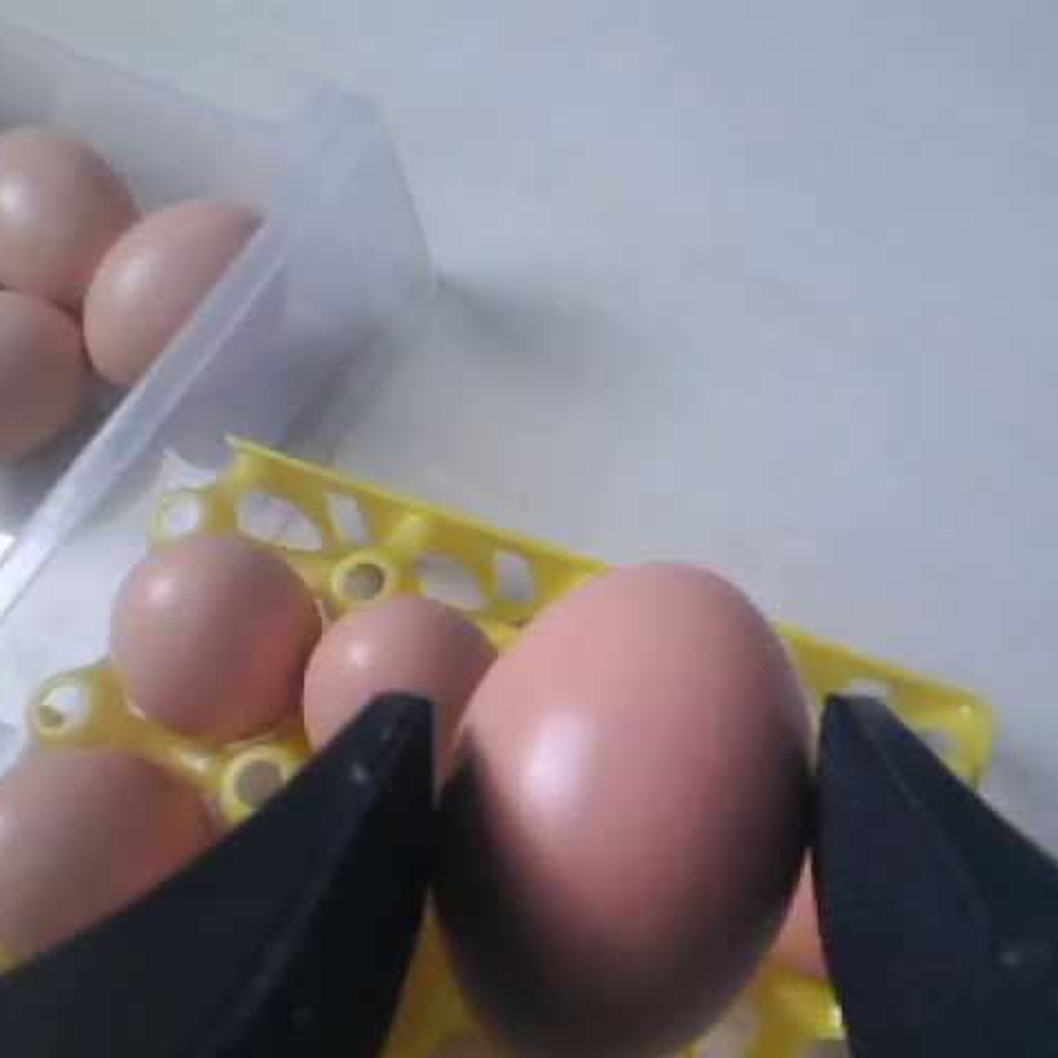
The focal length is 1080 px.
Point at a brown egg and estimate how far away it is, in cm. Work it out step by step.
Location: (631, 807)
Edges: (437, 810), (812, 810)
Size in pixels = 812 - 437 = 375 px
True size: about 3.9 cm
Depth = focal length * true size / size in pixels = 1080 * 3.9 / 375 = 11.2 cm
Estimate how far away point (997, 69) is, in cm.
37.8
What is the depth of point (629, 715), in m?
0.107
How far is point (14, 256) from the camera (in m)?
0.292
